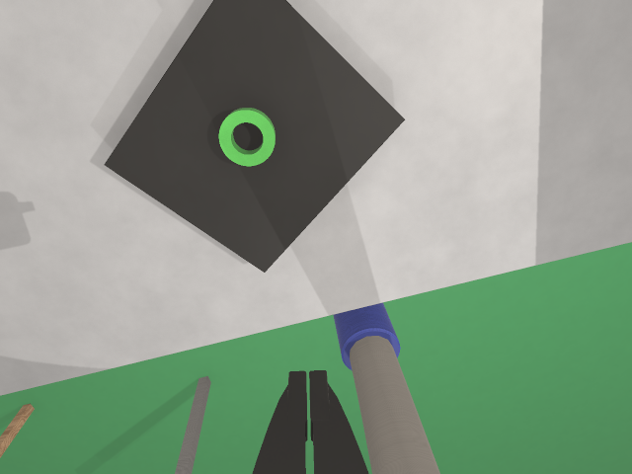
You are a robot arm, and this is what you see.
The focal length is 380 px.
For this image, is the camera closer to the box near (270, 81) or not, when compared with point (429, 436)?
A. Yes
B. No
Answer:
A.
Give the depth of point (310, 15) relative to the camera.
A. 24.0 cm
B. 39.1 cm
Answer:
B.
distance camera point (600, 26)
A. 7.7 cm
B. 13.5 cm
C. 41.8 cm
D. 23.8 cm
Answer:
C.
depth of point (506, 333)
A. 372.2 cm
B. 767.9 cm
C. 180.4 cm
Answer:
C.
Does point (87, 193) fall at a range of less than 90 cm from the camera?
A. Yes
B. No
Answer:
A.
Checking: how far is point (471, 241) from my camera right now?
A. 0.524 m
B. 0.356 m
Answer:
A.
